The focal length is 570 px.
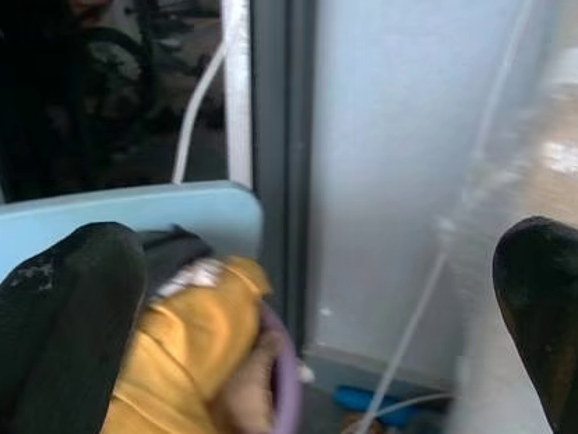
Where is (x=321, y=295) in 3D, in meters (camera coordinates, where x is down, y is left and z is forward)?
(0.146, -0.060, 1.052)

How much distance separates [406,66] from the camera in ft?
2.663

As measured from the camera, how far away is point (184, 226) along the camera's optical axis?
57.9 centimetres

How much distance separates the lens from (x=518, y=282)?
94 millimetres

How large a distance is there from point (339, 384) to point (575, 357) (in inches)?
40.35

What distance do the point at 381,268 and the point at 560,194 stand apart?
69.9 cm

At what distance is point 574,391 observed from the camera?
0.078 meters

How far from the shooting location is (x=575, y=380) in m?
0.078

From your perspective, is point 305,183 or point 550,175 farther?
point 305,183

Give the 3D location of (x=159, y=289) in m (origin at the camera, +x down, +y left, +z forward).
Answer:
(0.054, 0.097, 0.420)

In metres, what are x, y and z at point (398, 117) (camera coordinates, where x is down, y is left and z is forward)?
(-0.150, -0.165, 0.854)

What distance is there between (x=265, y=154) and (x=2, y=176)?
653 mm

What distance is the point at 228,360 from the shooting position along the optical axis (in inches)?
16.43

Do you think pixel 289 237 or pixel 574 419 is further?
pixel 289 237

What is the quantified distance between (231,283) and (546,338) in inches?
14.54

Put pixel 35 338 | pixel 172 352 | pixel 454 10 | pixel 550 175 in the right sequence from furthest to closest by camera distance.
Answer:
pixel 454 10, pixel 172 352, pixel 550 175, pixel 35 338

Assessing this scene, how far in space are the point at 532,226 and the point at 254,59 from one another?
76.8 centimetres

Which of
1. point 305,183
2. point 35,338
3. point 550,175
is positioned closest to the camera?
point 35,338

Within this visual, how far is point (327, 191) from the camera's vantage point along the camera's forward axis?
945mm

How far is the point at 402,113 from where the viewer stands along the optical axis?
2.787 feet

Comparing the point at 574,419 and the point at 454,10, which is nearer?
the point at 574,419

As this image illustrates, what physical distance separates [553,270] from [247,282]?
38.1 centimetres

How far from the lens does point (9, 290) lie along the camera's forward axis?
0.072 metres
